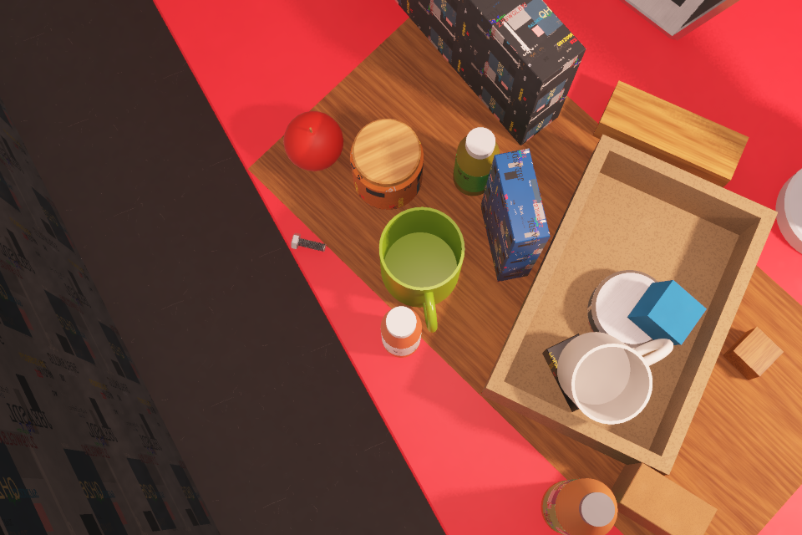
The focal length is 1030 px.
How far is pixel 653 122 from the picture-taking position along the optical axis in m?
1.14

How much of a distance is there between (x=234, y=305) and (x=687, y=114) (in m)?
0.94

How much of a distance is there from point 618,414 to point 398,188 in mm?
322

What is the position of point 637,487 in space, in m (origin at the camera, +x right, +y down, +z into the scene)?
(0.232, 0.216, 1.011)

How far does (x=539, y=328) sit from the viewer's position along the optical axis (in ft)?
3.69

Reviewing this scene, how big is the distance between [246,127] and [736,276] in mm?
564

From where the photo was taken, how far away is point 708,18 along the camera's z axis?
111.6cm

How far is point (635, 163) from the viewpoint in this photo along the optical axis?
1.10m

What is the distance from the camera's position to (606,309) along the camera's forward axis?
1095 millimetres

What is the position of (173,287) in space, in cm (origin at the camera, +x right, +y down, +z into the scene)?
(-40.1, 3.5, 181.3)

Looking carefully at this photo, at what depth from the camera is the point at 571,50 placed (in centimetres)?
100.1

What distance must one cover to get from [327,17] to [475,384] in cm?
46.3

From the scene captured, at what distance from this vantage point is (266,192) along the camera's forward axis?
3.819ft

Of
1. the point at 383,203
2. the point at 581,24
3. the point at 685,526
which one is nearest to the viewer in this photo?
the point at 685,526

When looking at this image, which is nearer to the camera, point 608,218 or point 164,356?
point 608,218

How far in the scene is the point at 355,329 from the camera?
1130 mm

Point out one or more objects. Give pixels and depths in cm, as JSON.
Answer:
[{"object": "jar", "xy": [387, 164], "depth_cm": 107.1}, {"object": "bottle", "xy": [474, 161], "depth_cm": 106.7}]
